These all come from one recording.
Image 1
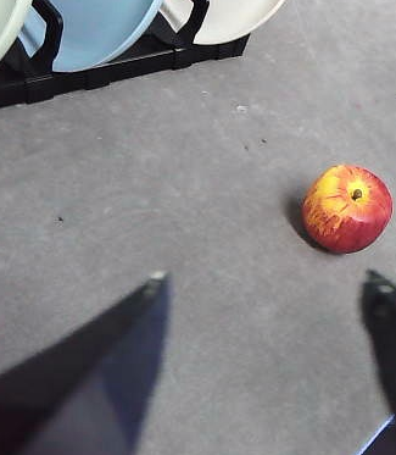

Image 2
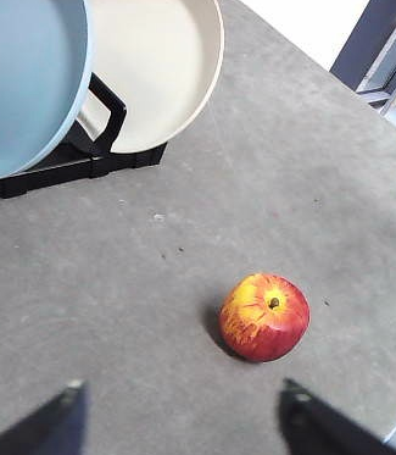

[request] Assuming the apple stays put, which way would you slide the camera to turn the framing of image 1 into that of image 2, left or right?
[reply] Right
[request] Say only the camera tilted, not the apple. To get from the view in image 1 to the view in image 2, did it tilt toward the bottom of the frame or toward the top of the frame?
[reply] Toward the top of the frame
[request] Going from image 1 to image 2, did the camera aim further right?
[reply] Yes
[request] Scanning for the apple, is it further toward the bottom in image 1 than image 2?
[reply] No
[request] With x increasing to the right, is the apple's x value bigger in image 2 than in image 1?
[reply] No
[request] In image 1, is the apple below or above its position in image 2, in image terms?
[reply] Above
